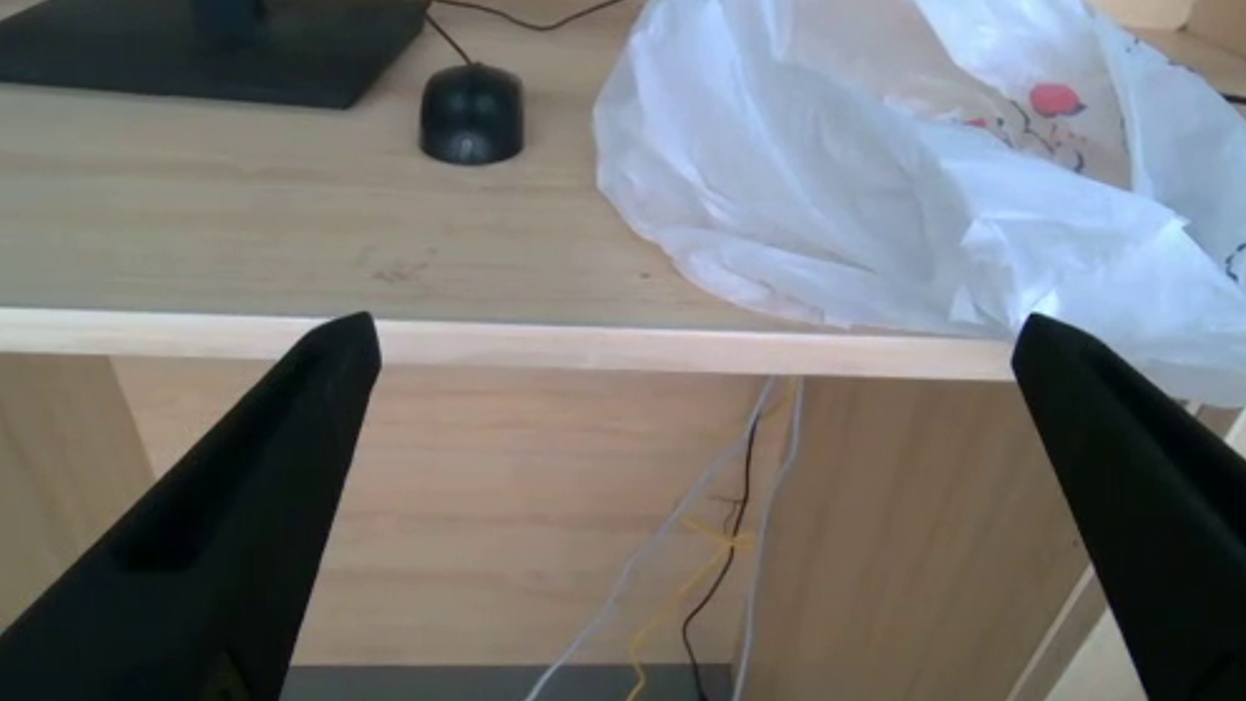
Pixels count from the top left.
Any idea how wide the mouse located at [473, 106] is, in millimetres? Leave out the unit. 48
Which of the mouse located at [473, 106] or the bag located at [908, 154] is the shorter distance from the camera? bag
